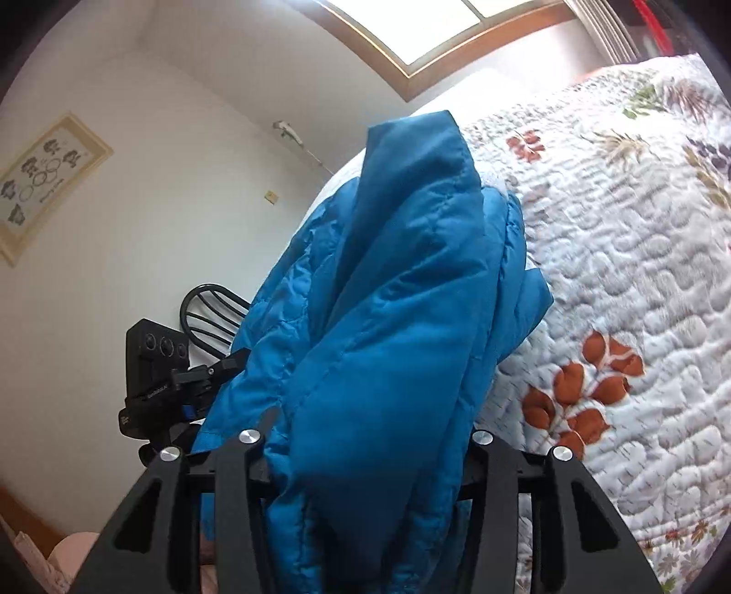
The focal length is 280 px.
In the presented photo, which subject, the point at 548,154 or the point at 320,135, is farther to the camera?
the point at 320,135

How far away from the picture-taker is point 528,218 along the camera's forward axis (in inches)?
8.44

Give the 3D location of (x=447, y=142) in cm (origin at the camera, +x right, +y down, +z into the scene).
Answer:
(3.3, -6.8, 9.5)

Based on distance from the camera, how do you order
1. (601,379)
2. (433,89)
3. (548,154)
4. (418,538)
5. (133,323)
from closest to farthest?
1. (418,538)
2. (601,379)
3. (548,154)
4. (133,323)
5. (433,89)

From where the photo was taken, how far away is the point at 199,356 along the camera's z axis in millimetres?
1177

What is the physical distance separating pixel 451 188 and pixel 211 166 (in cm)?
192.5

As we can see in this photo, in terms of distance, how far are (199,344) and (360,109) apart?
69.36 inches

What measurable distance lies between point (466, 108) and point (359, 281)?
2.345 ft

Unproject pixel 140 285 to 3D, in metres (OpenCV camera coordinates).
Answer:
(-1.101, -0.126, 1.041)

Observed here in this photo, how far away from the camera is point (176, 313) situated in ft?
3.809

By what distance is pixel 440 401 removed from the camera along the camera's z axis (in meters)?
0.073

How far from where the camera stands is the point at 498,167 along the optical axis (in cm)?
29.5

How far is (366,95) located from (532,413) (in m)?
2.021

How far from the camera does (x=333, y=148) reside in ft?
5.930

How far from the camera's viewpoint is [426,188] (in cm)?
9.4

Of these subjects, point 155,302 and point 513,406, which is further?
point 155,302

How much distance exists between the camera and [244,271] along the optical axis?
4.881ft

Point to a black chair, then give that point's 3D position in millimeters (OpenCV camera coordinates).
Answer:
(208, 311), at (-790, -1, 1258)
